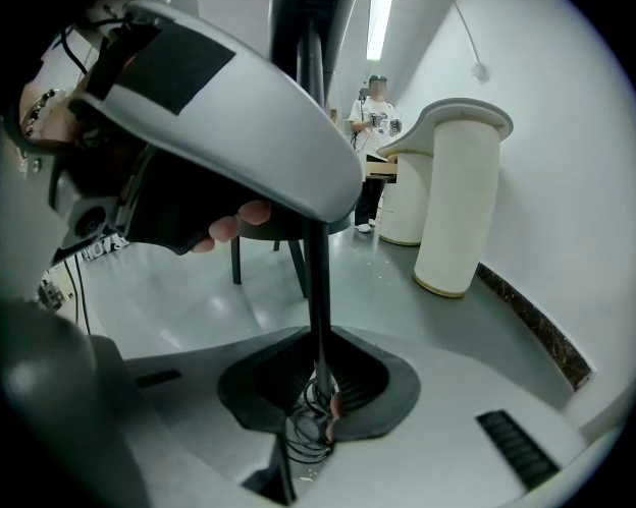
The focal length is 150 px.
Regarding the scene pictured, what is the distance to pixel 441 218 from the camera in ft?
1.646

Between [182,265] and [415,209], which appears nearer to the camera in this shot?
[182,265]

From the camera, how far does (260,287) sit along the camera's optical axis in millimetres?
619

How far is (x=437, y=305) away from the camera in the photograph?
0.501 metres

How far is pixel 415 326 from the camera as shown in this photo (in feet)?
1.400

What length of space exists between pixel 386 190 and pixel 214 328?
135.2 cm

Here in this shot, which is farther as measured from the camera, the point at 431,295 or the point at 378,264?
the point at 378,264

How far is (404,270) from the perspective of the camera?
2.553 feet

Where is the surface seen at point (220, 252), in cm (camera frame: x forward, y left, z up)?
(94.9, 65.7, 0.5)

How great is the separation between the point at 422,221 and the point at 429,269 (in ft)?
2.122

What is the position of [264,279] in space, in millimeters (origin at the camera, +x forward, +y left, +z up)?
(679, 243, -116)

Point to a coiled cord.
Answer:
[308, 426]

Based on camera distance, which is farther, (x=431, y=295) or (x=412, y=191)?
(x=412, y=191)

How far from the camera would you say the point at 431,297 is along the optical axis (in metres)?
0.549

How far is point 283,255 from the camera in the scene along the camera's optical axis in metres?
0.930

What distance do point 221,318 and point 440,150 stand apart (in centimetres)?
101.3

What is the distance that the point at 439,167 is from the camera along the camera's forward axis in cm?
46.1

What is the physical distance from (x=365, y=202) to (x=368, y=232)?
11.85 inches
